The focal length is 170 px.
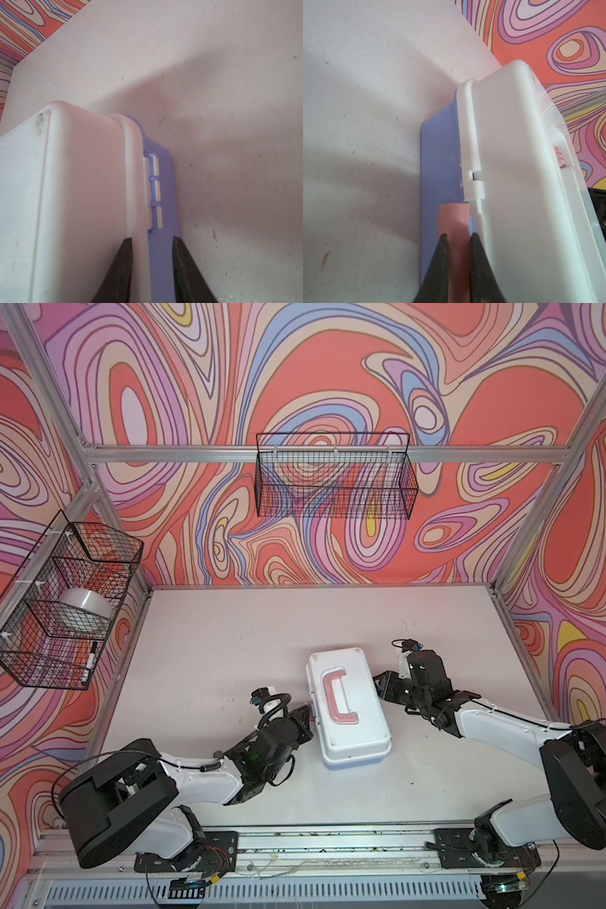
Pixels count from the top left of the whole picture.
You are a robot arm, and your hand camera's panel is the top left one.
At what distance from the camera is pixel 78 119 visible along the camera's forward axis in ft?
0.307

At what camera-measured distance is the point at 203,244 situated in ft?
0.501

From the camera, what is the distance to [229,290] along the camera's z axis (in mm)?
136

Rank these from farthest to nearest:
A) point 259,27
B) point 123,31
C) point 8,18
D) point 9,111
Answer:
point 9,111, point 8,18, point 123,31, point 259,27

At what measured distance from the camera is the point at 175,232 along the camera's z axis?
154 millimetres

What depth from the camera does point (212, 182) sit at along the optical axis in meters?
0.159

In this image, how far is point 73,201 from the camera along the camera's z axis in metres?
0.082

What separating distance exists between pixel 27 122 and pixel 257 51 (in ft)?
0.654

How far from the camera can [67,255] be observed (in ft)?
0.243

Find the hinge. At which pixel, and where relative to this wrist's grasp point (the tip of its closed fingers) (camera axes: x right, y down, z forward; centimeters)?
[155,191], offset (0.4, -2.2, 3.2)

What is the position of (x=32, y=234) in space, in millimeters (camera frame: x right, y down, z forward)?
(-56, 36, 79)

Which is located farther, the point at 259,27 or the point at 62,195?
the point at 259,27

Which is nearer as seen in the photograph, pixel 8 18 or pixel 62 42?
pixel 62 42

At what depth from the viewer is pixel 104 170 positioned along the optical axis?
9.6 cm

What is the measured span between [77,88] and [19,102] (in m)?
0.303

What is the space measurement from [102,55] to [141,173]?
0.275 m

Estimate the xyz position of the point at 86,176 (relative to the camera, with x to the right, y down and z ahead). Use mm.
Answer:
(-34, 12, 89)
